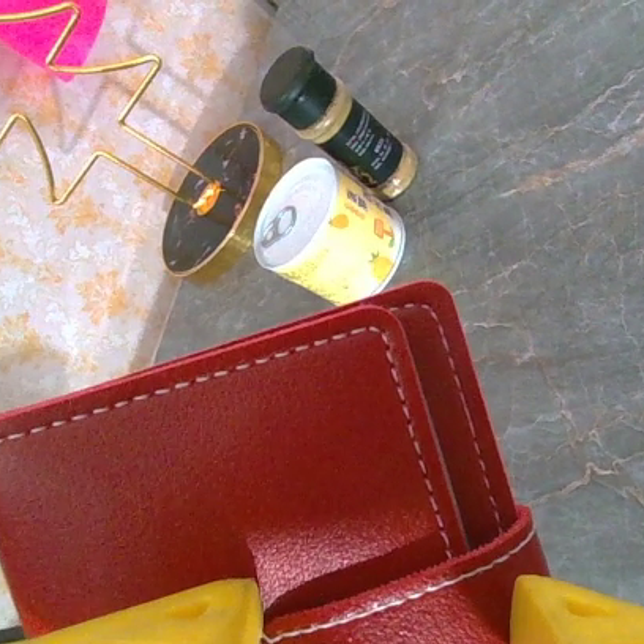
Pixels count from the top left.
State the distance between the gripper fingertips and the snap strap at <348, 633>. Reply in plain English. About 0.8 cm straight-line.
